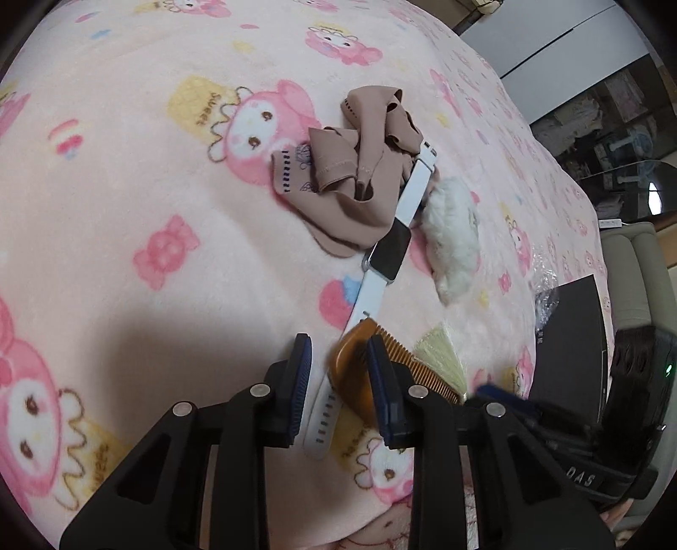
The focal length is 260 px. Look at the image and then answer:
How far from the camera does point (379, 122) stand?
0.14 m

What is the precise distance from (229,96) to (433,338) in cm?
19.5

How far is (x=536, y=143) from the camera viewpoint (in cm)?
64.9

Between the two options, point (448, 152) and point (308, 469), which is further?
point (448, 152)

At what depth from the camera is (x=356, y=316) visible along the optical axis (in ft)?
0.46

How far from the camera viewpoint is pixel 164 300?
8.6 centimetres

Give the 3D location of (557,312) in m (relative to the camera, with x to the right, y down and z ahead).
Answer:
(0.319, 0.051, 0.271)

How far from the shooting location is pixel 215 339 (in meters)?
0.10

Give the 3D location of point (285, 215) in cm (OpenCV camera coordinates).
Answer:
(-2.6, -3.1, 12.8)

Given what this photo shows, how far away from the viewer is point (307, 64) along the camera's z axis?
0.495 ft

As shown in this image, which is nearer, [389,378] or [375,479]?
[389,378]

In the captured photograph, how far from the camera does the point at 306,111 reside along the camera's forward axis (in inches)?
5.48

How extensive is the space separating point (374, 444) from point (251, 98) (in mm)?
212

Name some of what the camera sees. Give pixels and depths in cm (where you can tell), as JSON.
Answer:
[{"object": "white watch", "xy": [389, 253], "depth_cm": 16.0}, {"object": "brown wooden comb", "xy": [353, 372], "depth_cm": 12.5}, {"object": "brown cloth", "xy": [360, 185], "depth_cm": 13.5}, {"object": "cartoon-print blanket", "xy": [127, 190], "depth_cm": 8.0}, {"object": "white fluffy pouch", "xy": [453, 237], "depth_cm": 15.5}, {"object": "black container", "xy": [566, 338]}]

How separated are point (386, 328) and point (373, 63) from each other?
240 millimetres

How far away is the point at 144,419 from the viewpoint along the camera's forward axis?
0.223 ft

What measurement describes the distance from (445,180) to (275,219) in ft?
0.42
